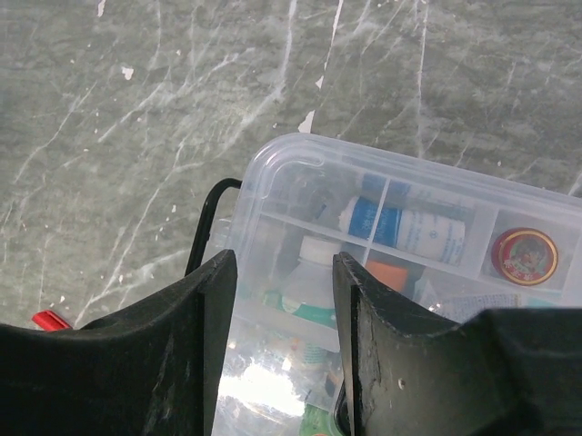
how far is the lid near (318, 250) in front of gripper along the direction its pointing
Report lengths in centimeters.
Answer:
roughly 0.9 centimeters
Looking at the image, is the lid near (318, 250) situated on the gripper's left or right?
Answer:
right
